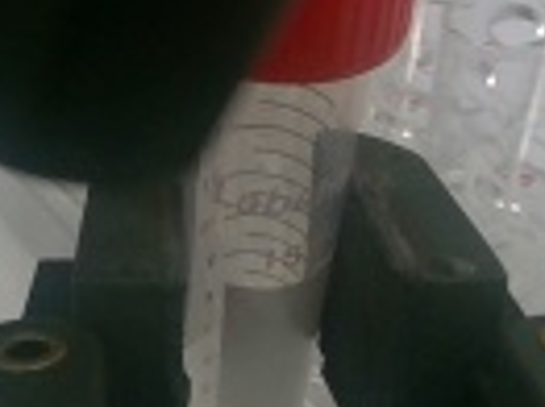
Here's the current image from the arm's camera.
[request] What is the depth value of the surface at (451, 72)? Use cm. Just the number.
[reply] 17.7
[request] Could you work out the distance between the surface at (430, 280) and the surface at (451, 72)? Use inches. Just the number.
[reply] 4.4
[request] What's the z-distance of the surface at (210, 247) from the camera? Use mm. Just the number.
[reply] 81
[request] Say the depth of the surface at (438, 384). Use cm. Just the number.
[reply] 7.7
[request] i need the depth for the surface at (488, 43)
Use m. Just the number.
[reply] 0.184
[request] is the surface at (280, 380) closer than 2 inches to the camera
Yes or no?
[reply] No
